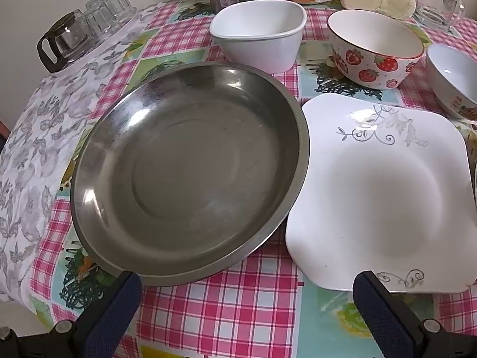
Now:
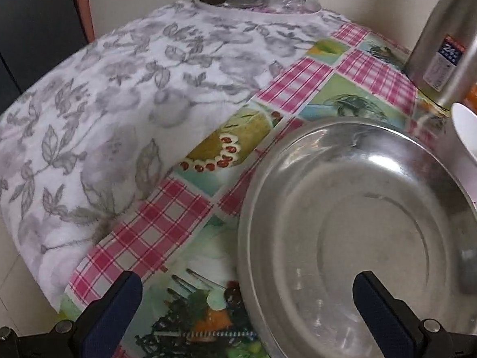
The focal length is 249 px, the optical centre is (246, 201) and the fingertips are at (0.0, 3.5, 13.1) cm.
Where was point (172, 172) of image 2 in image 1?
[57, 196]
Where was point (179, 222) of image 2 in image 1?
[65, 220]
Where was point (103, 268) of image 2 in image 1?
[40, 267]
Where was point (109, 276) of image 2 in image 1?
[43, 270]
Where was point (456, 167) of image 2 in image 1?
[236, 56]
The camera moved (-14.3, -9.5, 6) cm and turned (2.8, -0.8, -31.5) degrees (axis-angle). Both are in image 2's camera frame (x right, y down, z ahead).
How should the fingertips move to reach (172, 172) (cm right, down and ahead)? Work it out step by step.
Same point in image 1: (57, 196)
Lens distortion: too large to triangulate
Depth ≈ 19.7 cm
Right of the camera ≈ -6.1 cm
Down from the camera ≈ -2.4 cm
Offset = (right, down, depth) - fingertips = (-6.1, -2.4, 19.7) - (0.0, 3.5, 13.1) = (-6.1, -5.9, 6.6) cm
Is that point where the fingertips would close? no
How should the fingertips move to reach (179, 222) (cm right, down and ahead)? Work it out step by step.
Same point in image 1: (65, 220)
Lens distortion: too large to triangulate
Depth ≈ 17.8 cm
Right of the camera = (x - centre x) · depth / focal length = (179 - 246) · 17.8 / 249 = -4.8 cm
Down from the camera = (y - centre y) · depth / focal length = (222 - 201) · 17.8 / 249 = 1.5 cm
Offset = (right, down, depth) - fingertips = (-4.8, 1.5, 17.8) - (0.0, 3.5, 13.1) = (-4.8, -2.0, 4.7) cm
Is that point where the fingertips would close? no
